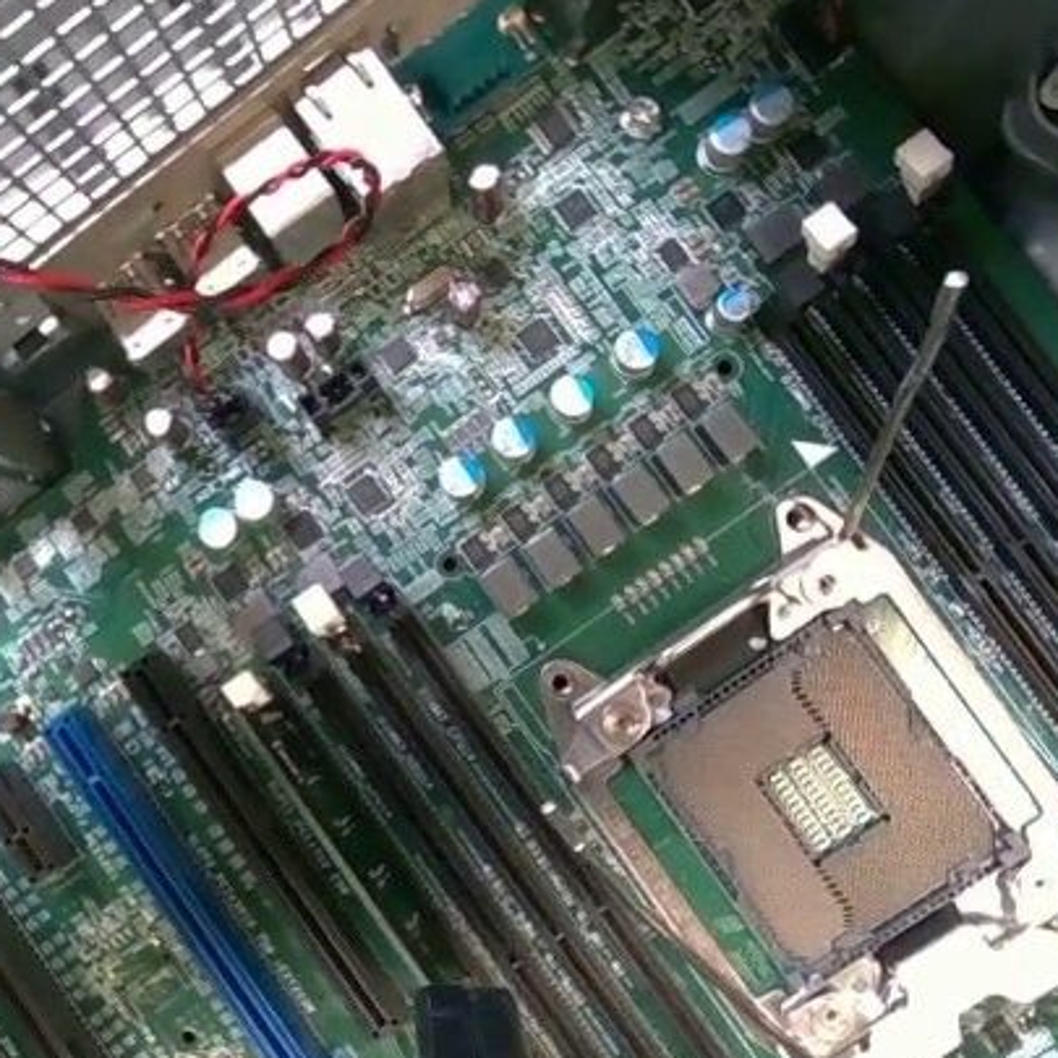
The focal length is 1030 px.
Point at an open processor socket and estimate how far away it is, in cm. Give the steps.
Pixel: (826, 787)
Edge pixels: (670, 921), (995, 698)
Apparent size = √((995 − 670)² + (921 − 698)²) = 394 px
Actual size ≈ 7.6 cm
Depth = focal length × actual size ÷ apparent size = 1030 × 7.6 ÷ 394 = 19.9 cm
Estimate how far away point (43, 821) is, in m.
0.215
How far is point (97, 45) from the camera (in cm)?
14.4
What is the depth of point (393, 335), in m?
0.211
